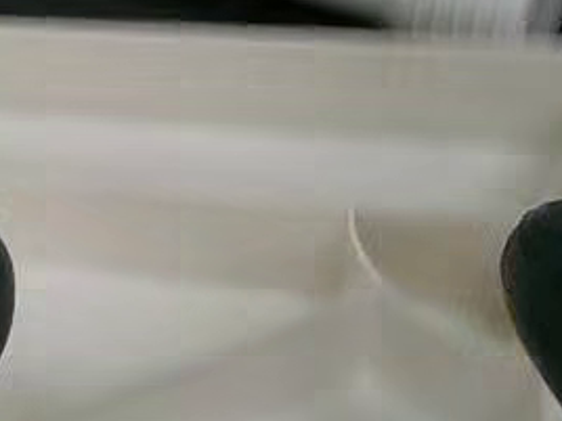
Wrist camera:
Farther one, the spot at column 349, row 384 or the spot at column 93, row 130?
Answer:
The spot at column 93, row 130
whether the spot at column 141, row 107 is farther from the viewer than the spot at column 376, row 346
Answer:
Yes
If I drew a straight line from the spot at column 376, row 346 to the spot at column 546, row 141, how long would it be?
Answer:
Around 0.060 m
